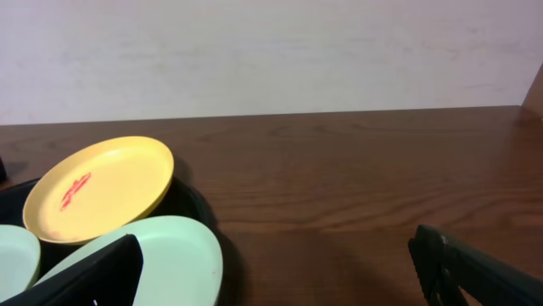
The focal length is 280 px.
In this shot, the vertical image direction of the mint-blue plate near x=170, y=259 with respect to the yellow plate near x=97, y=186 is down.
The gripper lines up with the yellow plate near x=97, y=186 by moving to the left.
As viewed by the camera, the mint-blue plate near x=170, y=259 sits, relative to the gripper fingers, on the left.
